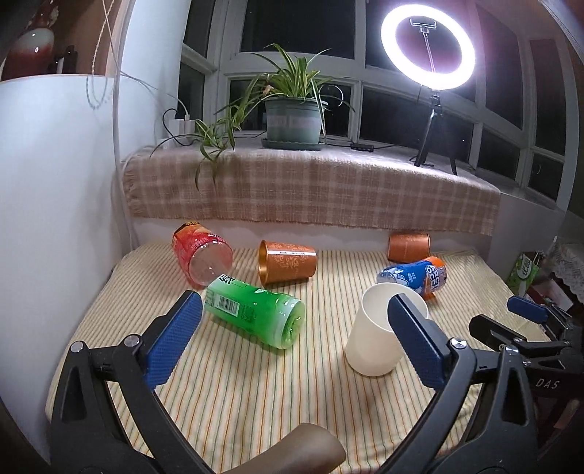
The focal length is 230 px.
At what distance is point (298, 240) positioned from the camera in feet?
1.490

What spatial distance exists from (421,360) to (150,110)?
26.33 inches

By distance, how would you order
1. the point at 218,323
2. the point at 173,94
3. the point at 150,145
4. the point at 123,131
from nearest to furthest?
the point at 218,323
the point at 123,131
the point at 150,145
the point at 173,94

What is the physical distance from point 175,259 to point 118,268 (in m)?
0.130

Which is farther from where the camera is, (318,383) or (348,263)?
(348,263)

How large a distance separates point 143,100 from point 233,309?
0.534 metres

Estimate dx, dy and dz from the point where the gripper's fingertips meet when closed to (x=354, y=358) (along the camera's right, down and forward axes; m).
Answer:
(0.069, 0.108, 0.086)

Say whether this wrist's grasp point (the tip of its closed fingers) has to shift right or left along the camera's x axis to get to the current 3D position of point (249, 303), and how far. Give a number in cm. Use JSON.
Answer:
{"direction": "left", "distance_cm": 4.9}

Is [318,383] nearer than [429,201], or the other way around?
[318,383]

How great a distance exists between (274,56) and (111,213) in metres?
0.980

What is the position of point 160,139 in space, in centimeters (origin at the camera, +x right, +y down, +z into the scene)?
(-37.0, -25.8, 51.3)

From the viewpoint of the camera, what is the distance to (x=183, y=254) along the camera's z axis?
0.314 meters

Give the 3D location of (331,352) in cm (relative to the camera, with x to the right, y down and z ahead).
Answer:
(4.9, 15.0, 24.9)

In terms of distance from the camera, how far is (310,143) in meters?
0.452

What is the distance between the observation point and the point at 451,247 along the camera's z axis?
47.5cm

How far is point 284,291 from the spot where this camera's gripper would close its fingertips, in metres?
0.226

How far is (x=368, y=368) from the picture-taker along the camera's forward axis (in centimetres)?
20.8

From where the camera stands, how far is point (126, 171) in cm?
36.9

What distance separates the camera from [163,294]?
308mm

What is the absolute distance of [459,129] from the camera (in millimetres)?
1030

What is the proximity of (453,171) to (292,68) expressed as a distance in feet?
1.494

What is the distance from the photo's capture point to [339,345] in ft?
0.847

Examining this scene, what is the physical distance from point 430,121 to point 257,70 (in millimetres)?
842

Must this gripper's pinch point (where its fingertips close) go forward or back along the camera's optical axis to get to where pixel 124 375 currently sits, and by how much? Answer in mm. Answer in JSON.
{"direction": "back", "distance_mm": 90}

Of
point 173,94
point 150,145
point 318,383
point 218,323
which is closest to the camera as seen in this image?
point 318,383

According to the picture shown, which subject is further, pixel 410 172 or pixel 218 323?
pixel 410 172

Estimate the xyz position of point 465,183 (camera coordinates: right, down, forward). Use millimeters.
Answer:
(400, -110, 400)
